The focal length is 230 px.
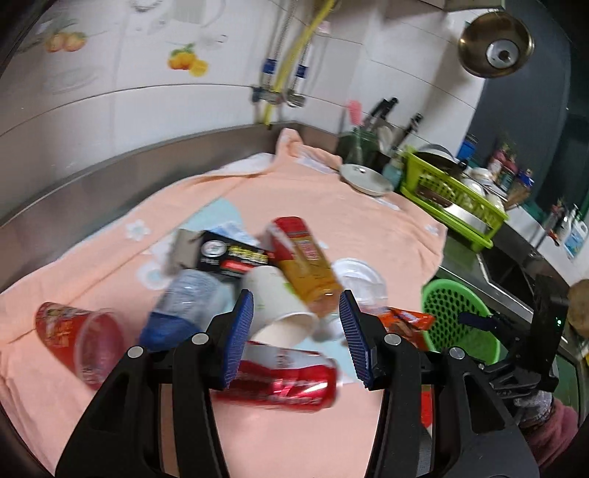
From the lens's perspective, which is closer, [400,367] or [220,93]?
[400,367]

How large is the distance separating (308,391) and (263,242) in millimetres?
218

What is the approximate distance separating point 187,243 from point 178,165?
0.25m

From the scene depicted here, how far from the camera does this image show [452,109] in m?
0.65

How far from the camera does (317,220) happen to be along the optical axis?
0.47 metres

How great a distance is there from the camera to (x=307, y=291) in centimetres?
24.9

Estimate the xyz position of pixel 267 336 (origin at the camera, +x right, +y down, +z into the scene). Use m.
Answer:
(-0.029, 0.099, 0.214)

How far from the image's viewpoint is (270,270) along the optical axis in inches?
10.28

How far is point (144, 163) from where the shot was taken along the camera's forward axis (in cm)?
30.3

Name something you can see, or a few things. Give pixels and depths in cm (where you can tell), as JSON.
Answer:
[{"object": "red-tinted cup", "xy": [77, 338]}, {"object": "paper cup", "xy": [279, 305], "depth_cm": 20.9}, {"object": "yellow-red carton", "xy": [305, 265], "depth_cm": 26.9}, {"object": "green dish rack", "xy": [452, 198], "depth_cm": 57.5}, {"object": "peach towel", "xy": [331, 205], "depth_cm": 53.5}, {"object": "steel sink", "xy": [507, 272]}]

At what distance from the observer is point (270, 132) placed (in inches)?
24.46

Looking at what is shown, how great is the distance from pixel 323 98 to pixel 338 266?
24.24 inches

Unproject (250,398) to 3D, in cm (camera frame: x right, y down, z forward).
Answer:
(-3.6, 12.6, 14.4)

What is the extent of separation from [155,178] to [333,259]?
350 mm

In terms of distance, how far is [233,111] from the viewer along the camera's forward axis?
0.47 metres

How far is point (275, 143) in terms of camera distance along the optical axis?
0.68 m

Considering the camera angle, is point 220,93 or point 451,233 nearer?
point 220,93
